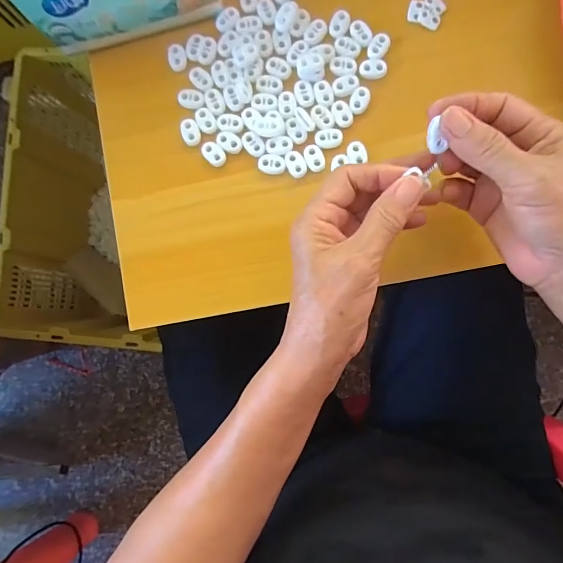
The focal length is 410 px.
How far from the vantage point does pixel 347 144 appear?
335 millimetres

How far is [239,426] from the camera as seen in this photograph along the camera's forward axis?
262 millimetres

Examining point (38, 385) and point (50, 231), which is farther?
point (38, 385)

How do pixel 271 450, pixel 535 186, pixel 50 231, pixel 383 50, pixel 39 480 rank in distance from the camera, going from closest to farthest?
pixel 535 186 → pixel 271 450 → pixel 383 50 → pixel 50 231 → pixel 39 480

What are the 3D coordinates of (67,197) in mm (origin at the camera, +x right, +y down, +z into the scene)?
(-400, -156, 799)

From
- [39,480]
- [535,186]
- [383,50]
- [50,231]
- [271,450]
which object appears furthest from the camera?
[39,480]

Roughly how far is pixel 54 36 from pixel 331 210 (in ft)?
0.902

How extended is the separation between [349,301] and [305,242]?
0.045 metres

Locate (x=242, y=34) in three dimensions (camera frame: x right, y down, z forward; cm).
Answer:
(-3.1, -20.6, 35.1)

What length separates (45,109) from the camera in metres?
0.736

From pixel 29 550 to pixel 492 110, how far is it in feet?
3.108

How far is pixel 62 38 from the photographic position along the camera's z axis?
13.67 inches

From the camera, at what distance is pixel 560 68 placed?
13.18 inches

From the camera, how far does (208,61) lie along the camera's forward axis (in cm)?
35.4

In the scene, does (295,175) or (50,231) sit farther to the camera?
(50,231)

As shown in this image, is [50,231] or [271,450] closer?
[271,450]

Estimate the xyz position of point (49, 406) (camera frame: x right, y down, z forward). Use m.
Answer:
(-0.494, 0.270, 0.900)

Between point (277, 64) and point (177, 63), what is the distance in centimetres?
8.4

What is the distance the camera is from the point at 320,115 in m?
0.337

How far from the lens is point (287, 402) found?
25.2cm

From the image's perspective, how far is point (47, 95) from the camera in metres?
0.736

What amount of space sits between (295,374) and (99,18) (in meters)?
0.312

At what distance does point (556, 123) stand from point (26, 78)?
77.7 centimetres
